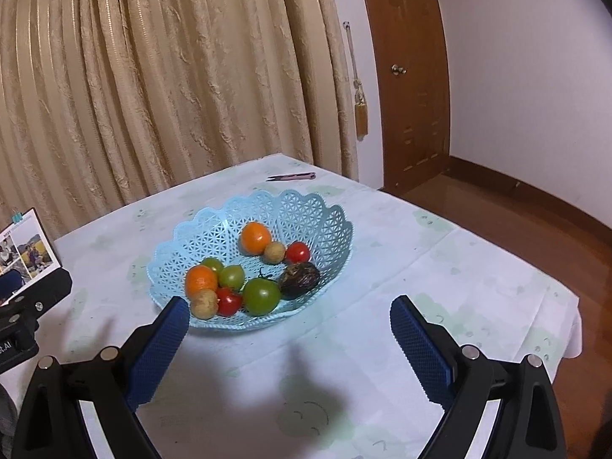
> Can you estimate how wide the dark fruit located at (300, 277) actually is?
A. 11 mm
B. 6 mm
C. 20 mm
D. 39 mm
D
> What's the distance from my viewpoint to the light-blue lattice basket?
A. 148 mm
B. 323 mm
B
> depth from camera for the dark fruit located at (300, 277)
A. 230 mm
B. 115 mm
A
